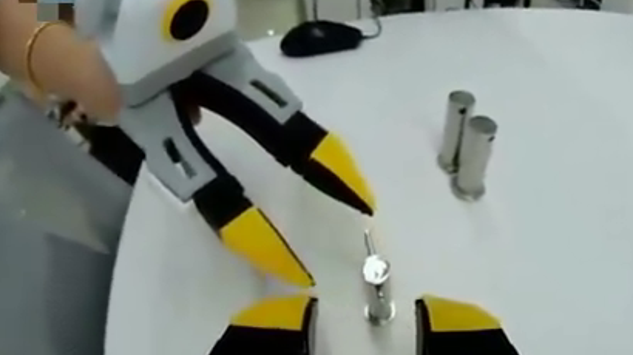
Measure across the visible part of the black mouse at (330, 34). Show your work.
True size ≈ 10.6 cm
Endpoints: (281, 43), (359, 30)
Size in pixels = √((359 − 281)² + (43 − 30)²) = 79 px
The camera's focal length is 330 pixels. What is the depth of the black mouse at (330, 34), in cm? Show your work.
Distance = focal length × true size / size in pixels = 330 × 10.6 / 79 = 44.3 cm
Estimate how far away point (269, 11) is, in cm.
282.5
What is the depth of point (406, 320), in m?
0.174
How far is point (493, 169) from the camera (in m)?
0.253
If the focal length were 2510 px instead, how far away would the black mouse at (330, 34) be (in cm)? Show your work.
Distance = focal length × true size / size in pixels = 2510 × 10.6 / 79 = 336.8 cm
